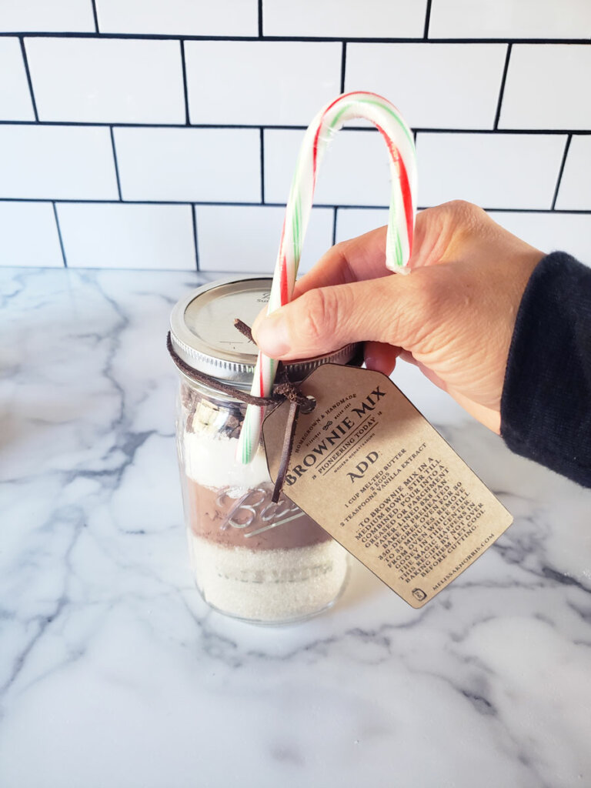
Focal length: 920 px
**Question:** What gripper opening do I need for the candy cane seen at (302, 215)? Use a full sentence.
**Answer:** Width-wise, the candy cane seen at (302, 215) comes in at 2.0 in.

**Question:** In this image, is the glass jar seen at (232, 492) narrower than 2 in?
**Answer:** No

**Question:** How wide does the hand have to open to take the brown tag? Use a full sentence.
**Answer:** The breadth of the brown tag is about 2.5 in.

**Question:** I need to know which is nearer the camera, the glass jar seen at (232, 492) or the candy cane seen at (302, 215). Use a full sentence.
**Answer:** Between the glass jar seen at (232, 492) and the candy cane seen at (302, 215), the one closer to the camera is the candy cane.

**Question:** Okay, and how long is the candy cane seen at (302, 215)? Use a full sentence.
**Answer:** The overall length of the candy cane seen at (302, 215) works out to 5.9 in.

